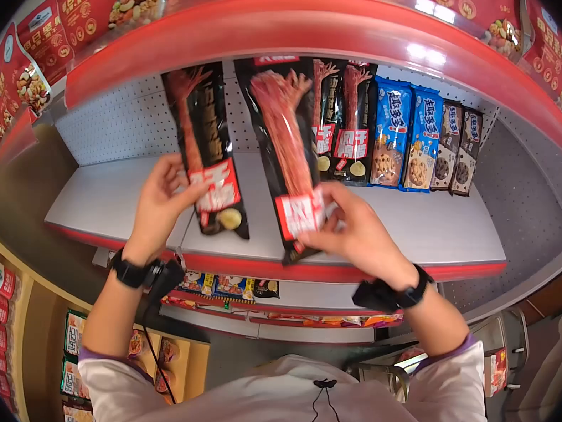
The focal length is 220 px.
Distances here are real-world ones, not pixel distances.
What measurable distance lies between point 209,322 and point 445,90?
1.58 metres

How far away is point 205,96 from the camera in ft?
0.65

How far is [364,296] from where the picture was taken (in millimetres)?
249

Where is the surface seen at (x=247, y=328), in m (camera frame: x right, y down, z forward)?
(-0.214, 0.734, 1.218)

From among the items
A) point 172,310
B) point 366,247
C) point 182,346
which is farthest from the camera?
point 172,310

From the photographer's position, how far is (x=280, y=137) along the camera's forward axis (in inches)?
7.38

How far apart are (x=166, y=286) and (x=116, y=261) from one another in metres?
0.07

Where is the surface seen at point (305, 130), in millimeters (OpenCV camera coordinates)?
(22, -73, 188)

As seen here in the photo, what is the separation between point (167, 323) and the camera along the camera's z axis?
4.453ft

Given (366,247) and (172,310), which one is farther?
(172,310)

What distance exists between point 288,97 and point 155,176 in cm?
17.2

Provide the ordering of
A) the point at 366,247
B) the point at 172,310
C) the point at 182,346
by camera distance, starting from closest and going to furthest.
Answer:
the point at 366,247 < the point at 182,346 < the point at 172,310

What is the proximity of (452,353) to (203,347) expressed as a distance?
61.25 inches

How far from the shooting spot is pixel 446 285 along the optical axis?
0.65 m

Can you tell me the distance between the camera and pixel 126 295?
0.21 m

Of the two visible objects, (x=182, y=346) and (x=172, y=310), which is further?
(x=172, y=310)

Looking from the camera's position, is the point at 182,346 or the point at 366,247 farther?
the point at 182,346

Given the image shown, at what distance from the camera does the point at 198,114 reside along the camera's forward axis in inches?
8.15

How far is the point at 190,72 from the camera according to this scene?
0.18 m

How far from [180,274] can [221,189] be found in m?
0.12

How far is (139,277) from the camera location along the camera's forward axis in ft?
0.72

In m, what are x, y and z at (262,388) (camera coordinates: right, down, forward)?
(-0.034, 0.323, 0.301)

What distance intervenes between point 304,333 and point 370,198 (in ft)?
3.78
